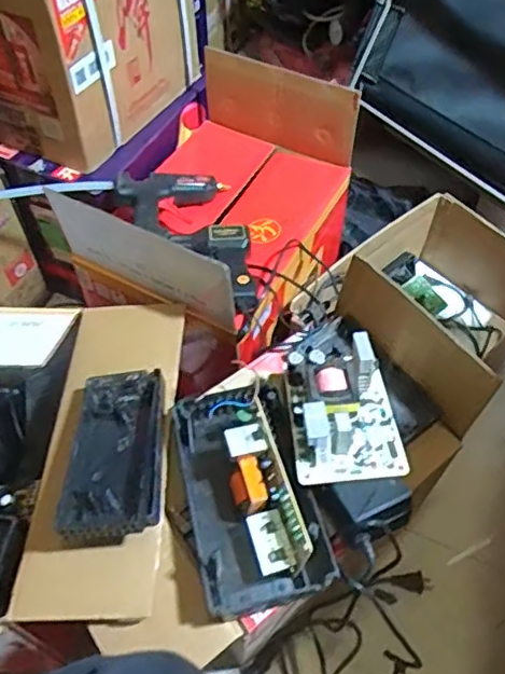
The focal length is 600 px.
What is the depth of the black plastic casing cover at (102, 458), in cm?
63.3
